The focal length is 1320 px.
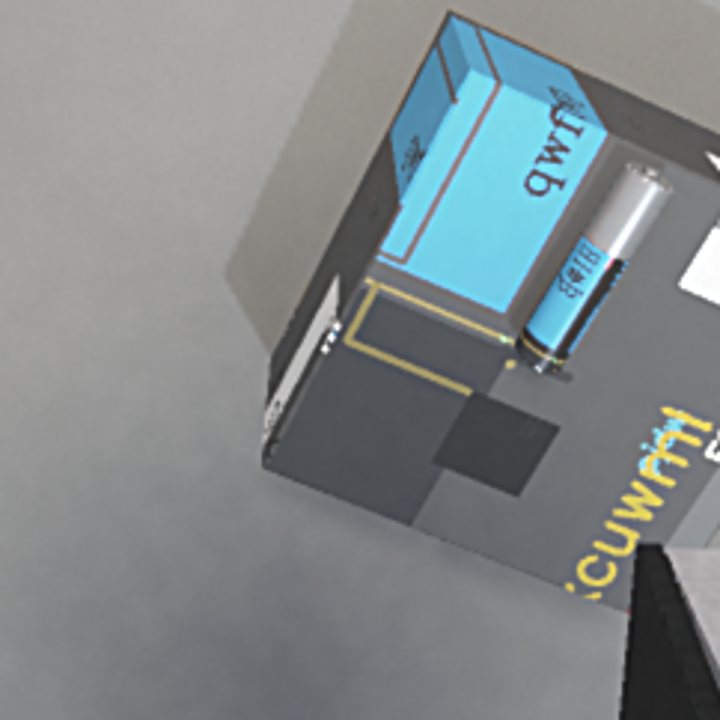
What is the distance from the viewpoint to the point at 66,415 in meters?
0.337

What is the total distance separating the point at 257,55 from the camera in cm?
29.3

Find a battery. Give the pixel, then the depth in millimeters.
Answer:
(593,266), 254 millimeters

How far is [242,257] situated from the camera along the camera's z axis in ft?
1.040

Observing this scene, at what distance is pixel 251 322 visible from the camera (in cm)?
32.6

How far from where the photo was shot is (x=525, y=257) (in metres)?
0.264

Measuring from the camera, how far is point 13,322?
1.064 ft

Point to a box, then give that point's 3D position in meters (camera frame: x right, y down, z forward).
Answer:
[641,382], at (0.058, 0.004, 0.278)

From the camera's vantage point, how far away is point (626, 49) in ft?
0.965
